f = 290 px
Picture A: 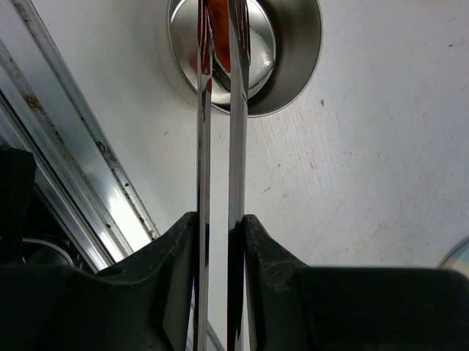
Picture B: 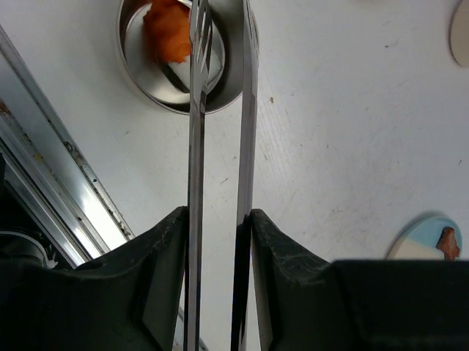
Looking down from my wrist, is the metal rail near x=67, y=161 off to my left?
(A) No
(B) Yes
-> (B) Yes
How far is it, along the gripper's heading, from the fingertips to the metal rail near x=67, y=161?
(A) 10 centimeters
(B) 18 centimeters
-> (A) 10 centimeters
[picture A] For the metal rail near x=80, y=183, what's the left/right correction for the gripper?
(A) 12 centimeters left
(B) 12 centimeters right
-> (A) 12 centimeters left
